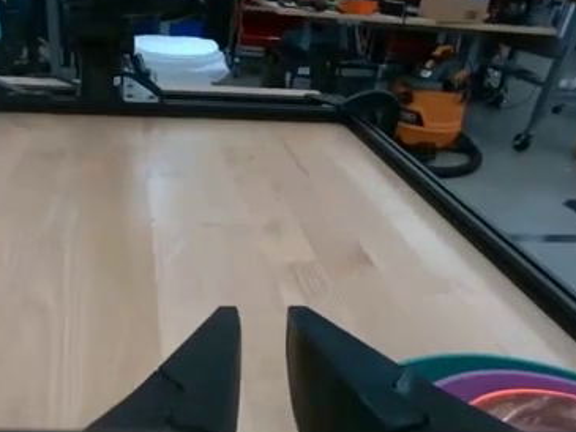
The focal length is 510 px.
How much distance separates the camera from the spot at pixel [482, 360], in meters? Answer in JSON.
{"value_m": 0.296}
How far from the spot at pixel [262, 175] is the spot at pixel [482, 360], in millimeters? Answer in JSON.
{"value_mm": 345}
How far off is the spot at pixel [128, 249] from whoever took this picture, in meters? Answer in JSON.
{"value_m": 0.409}
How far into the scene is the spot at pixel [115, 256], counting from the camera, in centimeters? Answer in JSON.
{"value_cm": 39.9}
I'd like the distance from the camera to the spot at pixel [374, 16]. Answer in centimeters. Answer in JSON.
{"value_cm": 309.1}
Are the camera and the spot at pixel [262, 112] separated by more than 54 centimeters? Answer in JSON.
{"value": true}
